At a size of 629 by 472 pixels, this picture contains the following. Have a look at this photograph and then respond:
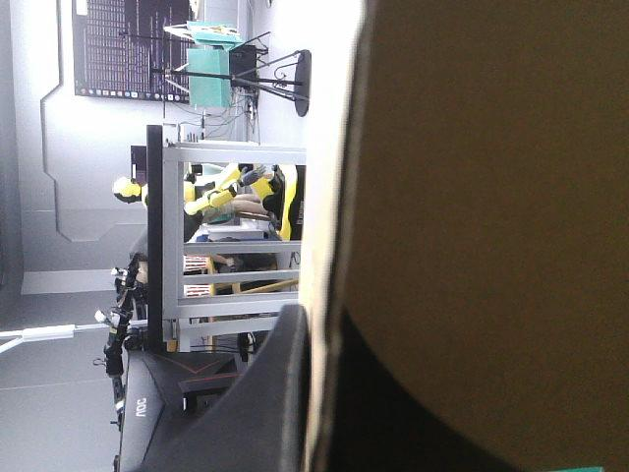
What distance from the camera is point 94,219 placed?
15.993ft

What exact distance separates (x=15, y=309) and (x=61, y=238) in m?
0.774

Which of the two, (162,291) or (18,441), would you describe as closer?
(162,291)

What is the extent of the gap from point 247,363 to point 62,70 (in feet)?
12.775

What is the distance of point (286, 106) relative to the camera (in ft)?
12.030

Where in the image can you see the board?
[492, 197]

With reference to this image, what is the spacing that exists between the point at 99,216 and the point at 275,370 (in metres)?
5.228

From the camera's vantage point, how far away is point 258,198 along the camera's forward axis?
129.40 inches

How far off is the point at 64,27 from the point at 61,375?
3.011 meters

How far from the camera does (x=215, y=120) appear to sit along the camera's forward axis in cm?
480.4

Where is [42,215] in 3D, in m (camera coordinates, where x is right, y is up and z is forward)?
(-2.623, -0.040, 4.805)

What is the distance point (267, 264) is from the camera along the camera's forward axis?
121.95 inches

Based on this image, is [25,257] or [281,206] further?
[25,257]

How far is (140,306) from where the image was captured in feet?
5.763

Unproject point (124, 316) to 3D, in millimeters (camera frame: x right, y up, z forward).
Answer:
(-621, -349, 1631)

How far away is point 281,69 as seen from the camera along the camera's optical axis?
11.298 feet

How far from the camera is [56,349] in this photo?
3867 millimetres

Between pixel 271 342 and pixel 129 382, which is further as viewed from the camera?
pixel 129 382
